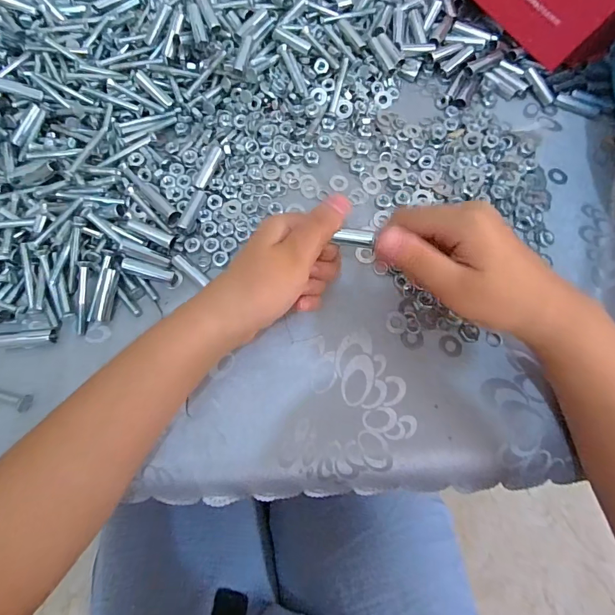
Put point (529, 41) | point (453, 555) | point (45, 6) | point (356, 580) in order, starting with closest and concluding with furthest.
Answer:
point (45, 6) → point (529, 41) → point (356, 580) → point (453, 555)

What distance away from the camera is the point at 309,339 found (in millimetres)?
315

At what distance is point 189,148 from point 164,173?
34 millimetres

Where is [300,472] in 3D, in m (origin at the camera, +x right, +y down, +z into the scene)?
(-0.006, 0.108, 0.294)

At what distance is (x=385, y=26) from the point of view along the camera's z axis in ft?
1.24

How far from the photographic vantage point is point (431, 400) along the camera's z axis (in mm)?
310

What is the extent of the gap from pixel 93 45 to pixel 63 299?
0.25m

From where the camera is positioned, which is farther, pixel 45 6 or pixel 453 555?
pixel 453 555

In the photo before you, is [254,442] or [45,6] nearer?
[254,442]

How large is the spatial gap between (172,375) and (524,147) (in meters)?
0.36

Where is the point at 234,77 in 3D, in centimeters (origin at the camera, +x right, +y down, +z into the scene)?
(-6.9, -21.5, 35.3)

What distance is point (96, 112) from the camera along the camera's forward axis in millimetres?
334

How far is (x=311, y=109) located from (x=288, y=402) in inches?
9.97

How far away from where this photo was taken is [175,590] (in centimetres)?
42.0

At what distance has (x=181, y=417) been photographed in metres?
0.29

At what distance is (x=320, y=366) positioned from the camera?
311mm

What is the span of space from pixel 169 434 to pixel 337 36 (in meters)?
0.38

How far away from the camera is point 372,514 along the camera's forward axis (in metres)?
0.47

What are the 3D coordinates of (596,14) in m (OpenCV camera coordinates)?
(0.247, -0.253, 0.342)

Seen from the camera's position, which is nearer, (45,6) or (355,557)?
(45,6)

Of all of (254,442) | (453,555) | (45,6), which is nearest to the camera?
(254,442)

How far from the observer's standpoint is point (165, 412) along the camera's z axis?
24.9 centimetres

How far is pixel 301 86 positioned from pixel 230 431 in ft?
0.98
